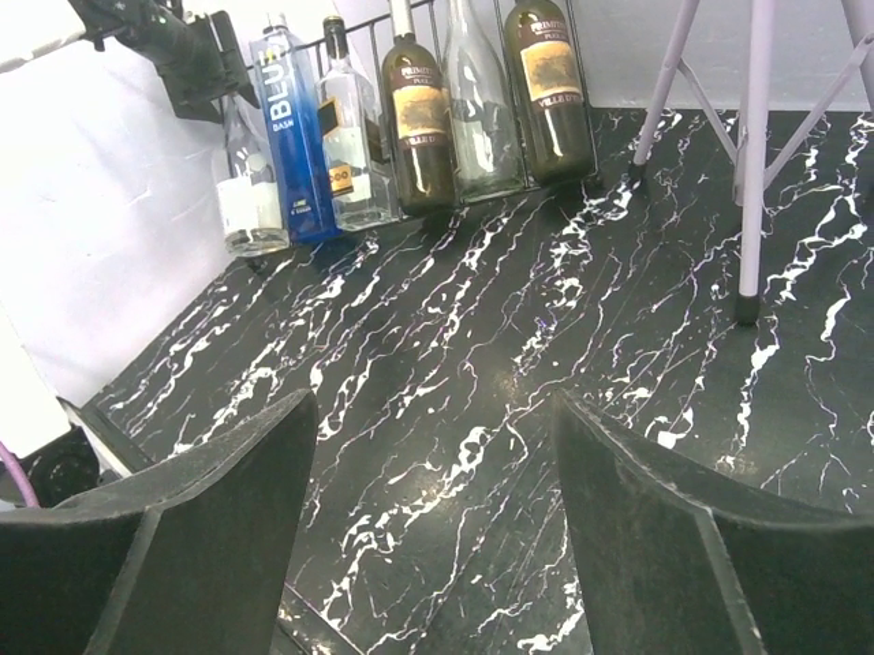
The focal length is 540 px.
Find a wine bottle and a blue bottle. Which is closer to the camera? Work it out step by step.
Wine bottle: at (484, 123), depth ≈ 63.0 cm
Blue bottle: at (283, 74), depth ≈ 70.2 cm
Depths: 63.0 < 70.2
Closer: wine bottle
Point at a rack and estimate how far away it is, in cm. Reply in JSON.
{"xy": [365, 27], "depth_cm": 72.7}
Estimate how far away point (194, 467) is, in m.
0.09
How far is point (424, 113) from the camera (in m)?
0.65
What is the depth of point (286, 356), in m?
0.64
